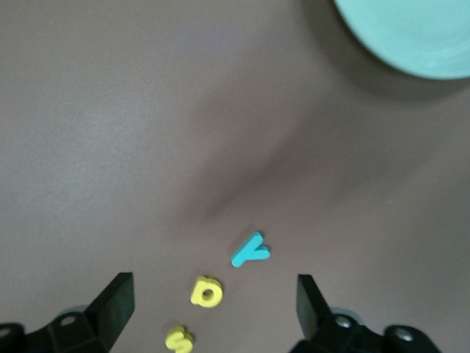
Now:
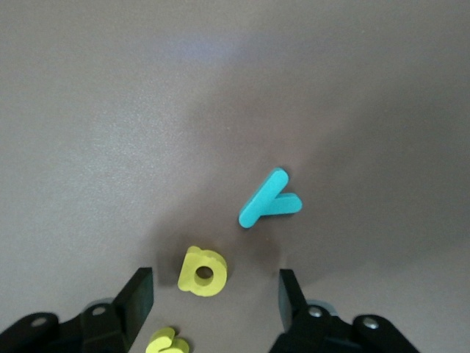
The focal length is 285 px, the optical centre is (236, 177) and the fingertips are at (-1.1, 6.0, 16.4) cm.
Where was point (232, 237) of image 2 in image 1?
[226, 271]
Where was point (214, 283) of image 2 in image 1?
[214, 299]
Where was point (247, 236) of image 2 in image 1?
[236, 272]
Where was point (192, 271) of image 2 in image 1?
[200, 292]
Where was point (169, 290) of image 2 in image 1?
[183, 302]
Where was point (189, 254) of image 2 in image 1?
[200, 282]
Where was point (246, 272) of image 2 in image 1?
[234, 293]
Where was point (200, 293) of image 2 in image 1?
[204, 305]
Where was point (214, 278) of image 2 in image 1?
[214, 296]
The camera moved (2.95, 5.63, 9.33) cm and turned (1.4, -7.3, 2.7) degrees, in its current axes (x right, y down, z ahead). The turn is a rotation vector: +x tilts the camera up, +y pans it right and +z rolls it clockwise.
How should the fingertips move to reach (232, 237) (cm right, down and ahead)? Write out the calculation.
Match in image 1: (226, 271)
Lens distortion: small
Without the rotation = (226, 271) rotated by (-1.4, 7.3, -2.7) degrees = (267, 279)
Disparity in y = 279 − 237 = 42 px
Pixels from centre = 279 − 177 = 102 px
Depth = (focal length × move down − pixels from centre × move ahead) ÷ disparity = (285 × 5.63 − 102 × 9.33) ÷ 42 = (1604.55 − 951.66) ÷ 42 = 652.89 ÷ 42 = 15.5 cm
Right of the camera = (x − centre x) × depth ÷ focal length = (232 − 236) × 15.5 ÷ 285 = -0.2 cm
Down from the camera = (y − centre y) × depth ÷ focal length = (237 − 177) × 15.5 ÷ 285 = 3.3 cm
From the fingertips = (right, down, depth) − fingertips = (-0.2, 3.3, 15.5) − (-1.1, 6.0, 16.4) = (0.9, -2.7, -0.9) cm
Between the fingers? no
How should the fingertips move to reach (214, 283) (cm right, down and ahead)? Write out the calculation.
Match in image 1: (214, 299)
Lens distortion: small
Without the rotation = (214, 299) rotated by (-1.4, 7.3, -2.7) degrees = (256, 307)
Disparity in x = 256 − 214 = 42 px
Pixels from centre = 256 − 236 = 20 px
Depth = (focal length × move right − pixels from centre × move ahead) ÷ disparity = (285 × 2.95 − 20 × 9.33) ÷ 42 = (840.75 − 186.6) ÷ 42 = 654.15 ÷ 42 = 15.6 cm
Right of the camera = (x − centre x) × depth ÷ focal length = (214 − 236) × 15.6 ÷ 285 = -1.2 cm
Down from the camera = (y − centre y) × depth ÷ focal length = (283 − 177) × 15.6 ÷ 285 = 5.8 cm
From the fingertips = (right, down, depth) − fingertips = (-1.2, 5.8, 15.6) − (-1.1, 6.0, 16.4) = (-0.1, -0.2, -0.8) cm
Between the fingers? yes
